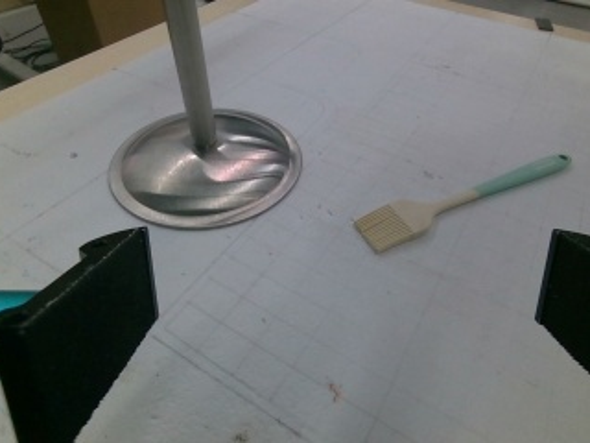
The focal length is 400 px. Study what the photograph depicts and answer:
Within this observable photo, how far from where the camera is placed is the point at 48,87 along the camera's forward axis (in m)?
0.401

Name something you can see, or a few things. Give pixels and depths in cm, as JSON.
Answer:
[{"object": "pastry brush", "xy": [413, 216], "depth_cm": 27.6}]

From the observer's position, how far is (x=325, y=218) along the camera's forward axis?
280 mm

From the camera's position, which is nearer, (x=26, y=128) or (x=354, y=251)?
(x=354, y=251)

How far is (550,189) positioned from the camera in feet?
1.001

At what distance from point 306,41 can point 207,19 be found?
0.476ft

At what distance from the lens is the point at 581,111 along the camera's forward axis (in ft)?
1.267

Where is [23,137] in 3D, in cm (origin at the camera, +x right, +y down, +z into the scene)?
(-22.8, -7.1, 34.1)

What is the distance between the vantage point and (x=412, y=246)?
0.265 m

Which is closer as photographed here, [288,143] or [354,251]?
[354,251]

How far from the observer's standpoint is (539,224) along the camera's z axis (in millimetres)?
279

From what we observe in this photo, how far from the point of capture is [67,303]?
0.218ft

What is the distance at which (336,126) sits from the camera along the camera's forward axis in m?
0.360

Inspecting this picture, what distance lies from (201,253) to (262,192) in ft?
0.215

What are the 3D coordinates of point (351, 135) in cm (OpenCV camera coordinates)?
(5.0, -7.5, 34.9)

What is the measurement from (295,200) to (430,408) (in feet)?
0.525

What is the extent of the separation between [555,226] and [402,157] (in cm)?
12.3

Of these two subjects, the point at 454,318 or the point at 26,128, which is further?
the point at 26,128
